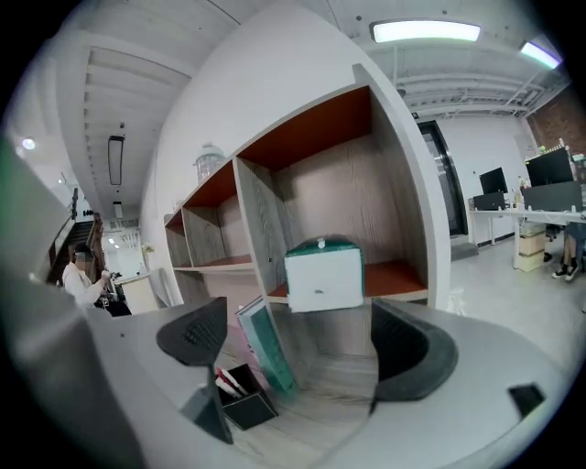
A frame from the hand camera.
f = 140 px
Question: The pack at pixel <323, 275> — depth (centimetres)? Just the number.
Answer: 13.8

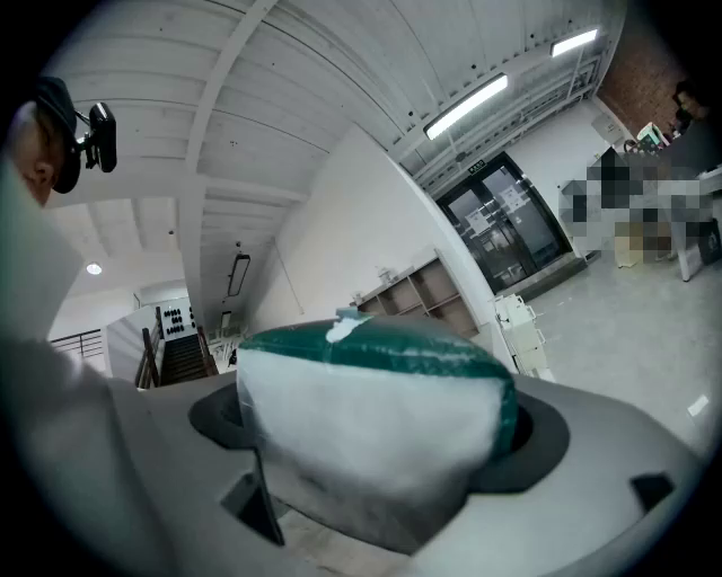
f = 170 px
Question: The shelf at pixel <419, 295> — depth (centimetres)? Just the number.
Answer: 113.7

